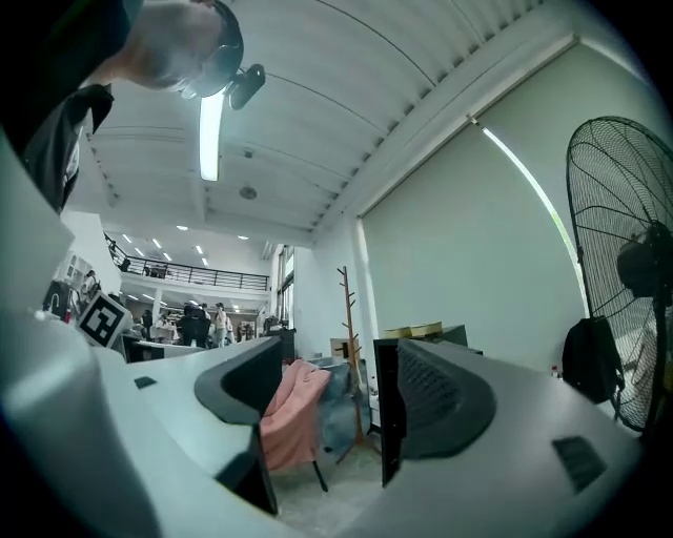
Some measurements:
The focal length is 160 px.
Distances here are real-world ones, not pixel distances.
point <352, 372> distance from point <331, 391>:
23 cm
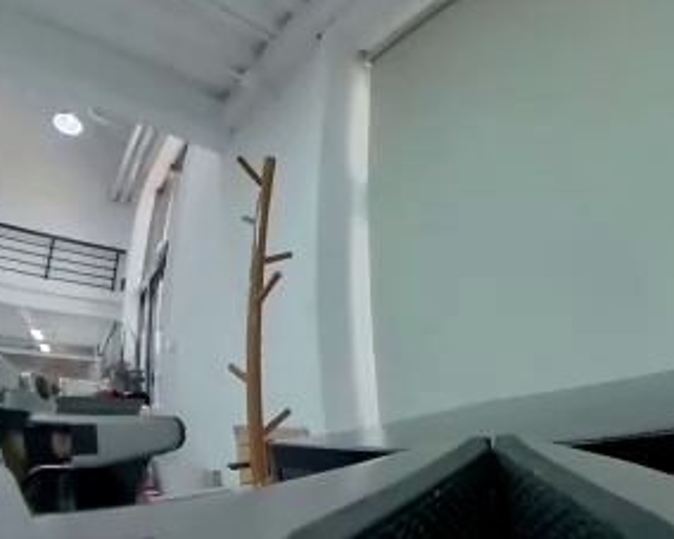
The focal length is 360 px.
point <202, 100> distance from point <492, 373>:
241 cm
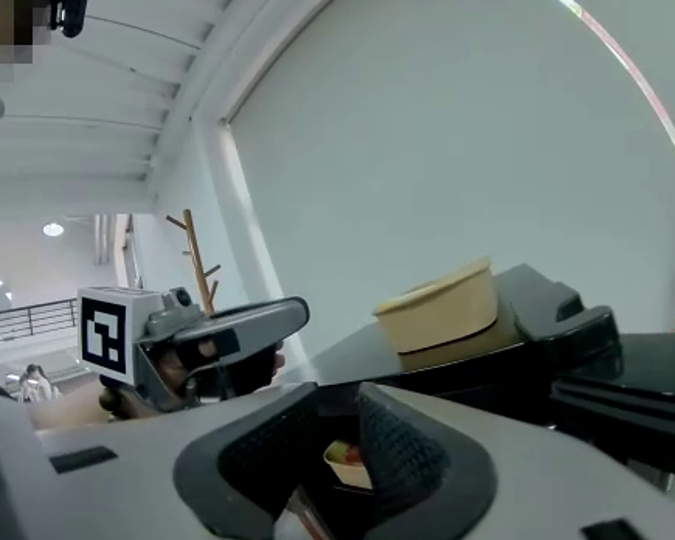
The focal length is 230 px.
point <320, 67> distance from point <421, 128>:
63 cm
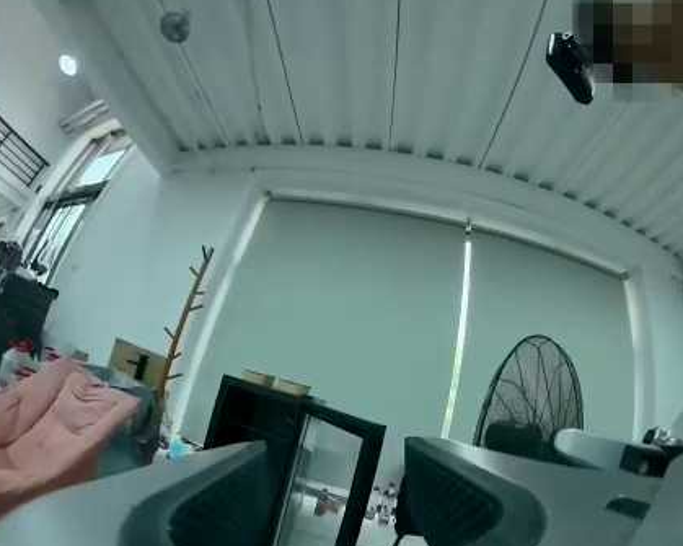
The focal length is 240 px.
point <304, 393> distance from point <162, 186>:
257 cm
